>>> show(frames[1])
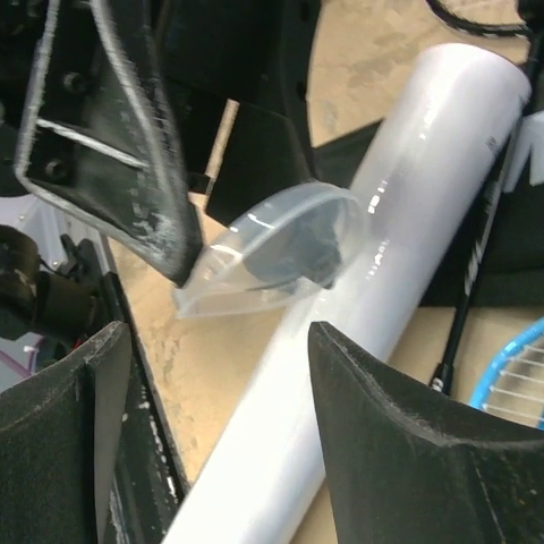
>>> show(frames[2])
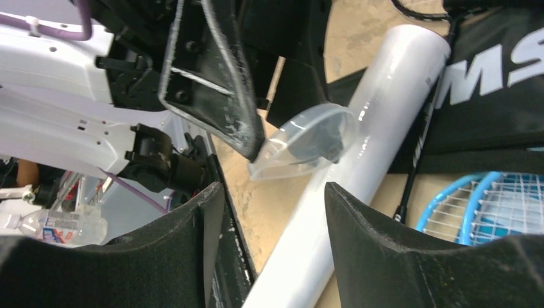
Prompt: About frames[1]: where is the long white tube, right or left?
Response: Right.

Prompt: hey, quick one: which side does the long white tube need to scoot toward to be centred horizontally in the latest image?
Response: Left.

